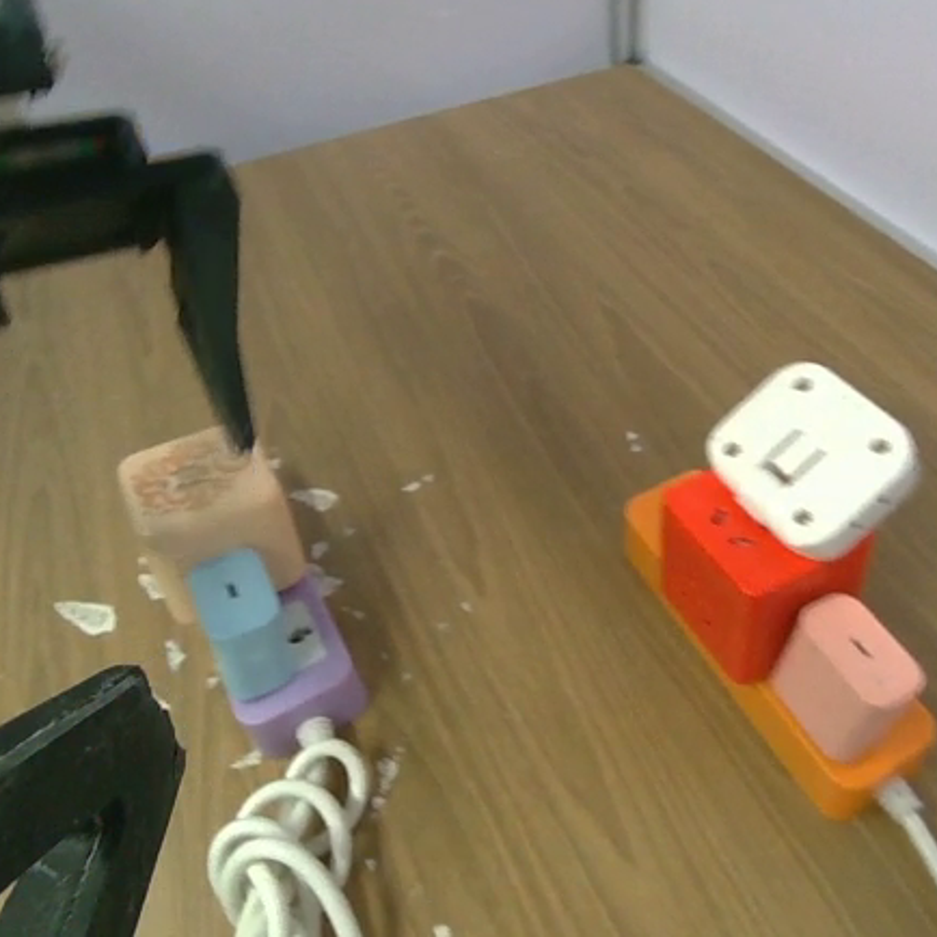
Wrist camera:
1. Is the pink cube located at (849, 674) to be moved right or left in the image to line up with the gripper, which stays still?
left
2. In this image, should the gripper shift left or right to narrow the gap between itself and the orange socket strip?
right
3. Looking at this image, is the light-blue cube located at (236, 616) placed to the right or the left of the red block located at (748, 560)?
left
4. On the image's horizontal axis, does the red block located at (748, 560) fall left or right of the tan cube located at (199, 491)?
right
5. What horizontal direction, left or right, takes the tan cube located at (199, 491) to the white plug in this picture?
right
6. Tell me whether the orange socket strip needs to go down or up in the image to reach the white plug.
up
